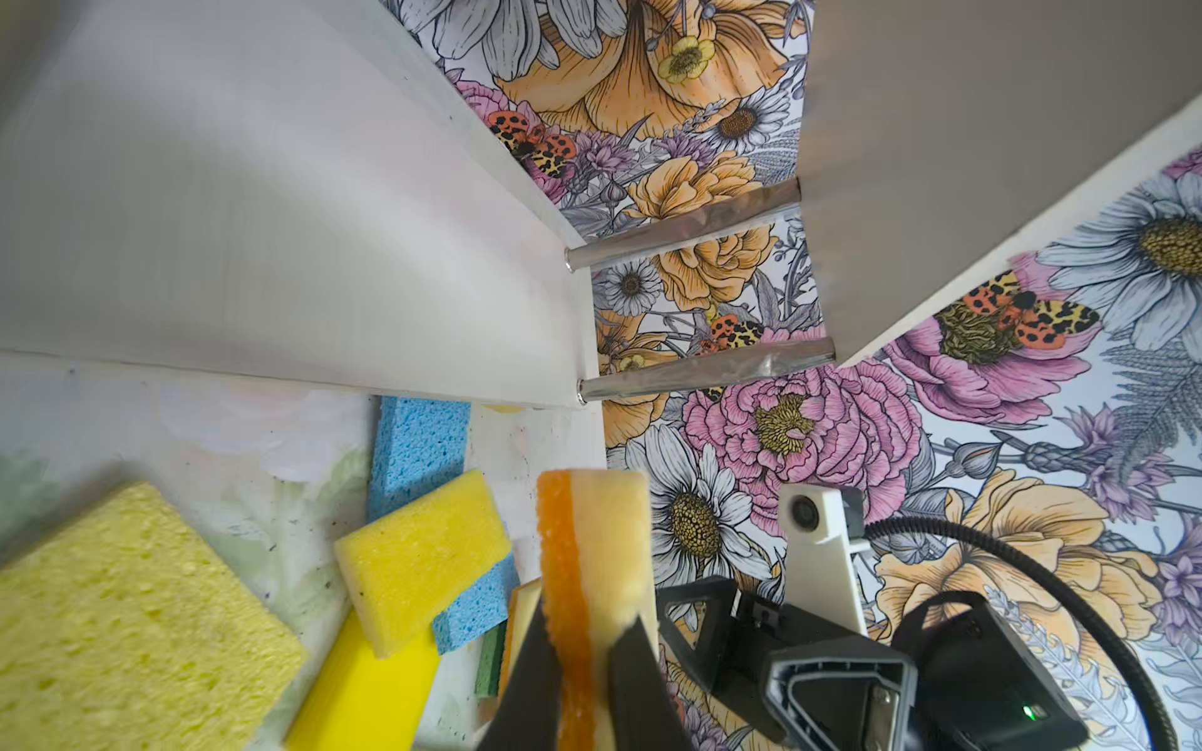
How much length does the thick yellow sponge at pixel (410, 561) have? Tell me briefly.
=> It's about 11.2cm long.
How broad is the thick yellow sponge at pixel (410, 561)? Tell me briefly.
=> Around 6.7cm across.
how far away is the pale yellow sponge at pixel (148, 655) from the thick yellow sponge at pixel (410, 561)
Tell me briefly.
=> I'd say 11.7cm.
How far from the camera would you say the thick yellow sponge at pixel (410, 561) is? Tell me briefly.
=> Depth: 26.7cm.
